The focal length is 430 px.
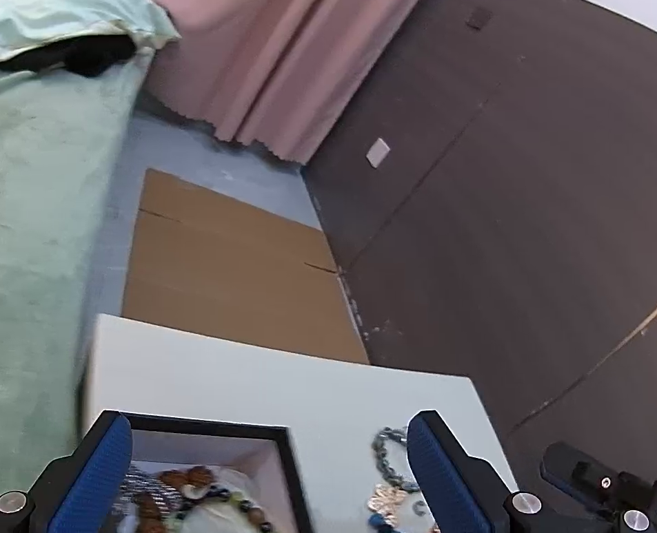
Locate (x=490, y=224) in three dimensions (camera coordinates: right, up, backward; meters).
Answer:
(0.395, 0.105, -0.977)

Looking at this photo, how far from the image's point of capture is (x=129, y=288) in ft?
2.822

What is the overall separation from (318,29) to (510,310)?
114.7cm

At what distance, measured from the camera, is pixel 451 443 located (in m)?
0.096

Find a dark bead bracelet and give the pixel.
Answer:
(264,525)

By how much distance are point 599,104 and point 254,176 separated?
1230mm

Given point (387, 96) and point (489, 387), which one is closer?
point (489, 387)

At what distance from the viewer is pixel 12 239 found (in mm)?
258

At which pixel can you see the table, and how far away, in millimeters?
[236, 374], 307 millimeters

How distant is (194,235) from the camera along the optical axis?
1130mm

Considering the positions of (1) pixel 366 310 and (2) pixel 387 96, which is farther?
(2) pixel 387 96

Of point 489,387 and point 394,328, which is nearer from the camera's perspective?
point 489,387

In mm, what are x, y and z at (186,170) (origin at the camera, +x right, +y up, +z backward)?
(-470, 332, -1353)

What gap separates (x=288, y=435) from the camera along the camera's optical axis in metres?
0.223

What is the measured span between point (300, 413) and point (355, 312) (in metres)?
0.983

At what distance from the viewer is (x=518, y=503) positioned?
0.074 meters

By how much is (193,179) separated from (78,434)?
4.035 feet

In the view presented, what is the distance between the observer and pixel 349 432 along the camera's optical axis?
333 mm

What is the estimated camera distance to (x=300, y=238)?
4.785 ft
